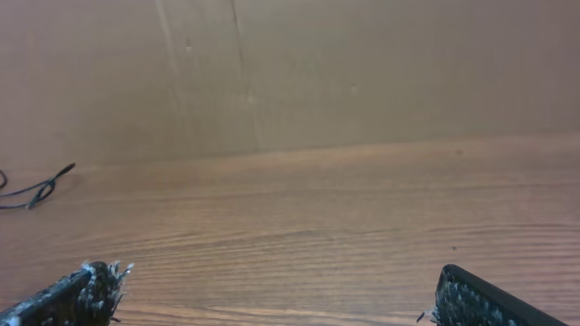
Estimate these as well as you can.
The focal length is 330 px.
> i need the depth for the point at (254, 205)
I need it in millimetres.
487 mm
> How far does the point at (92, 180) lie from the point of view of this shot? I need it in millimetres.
653 mm
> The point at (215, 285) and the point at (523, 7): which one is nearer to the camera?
the point at (215, 285)
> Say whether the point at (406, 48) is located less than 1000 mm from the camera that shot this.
yes
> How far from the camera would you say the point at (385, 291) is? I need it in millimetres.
316 mm
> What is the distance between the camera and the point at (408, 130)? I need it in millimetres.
610 mm
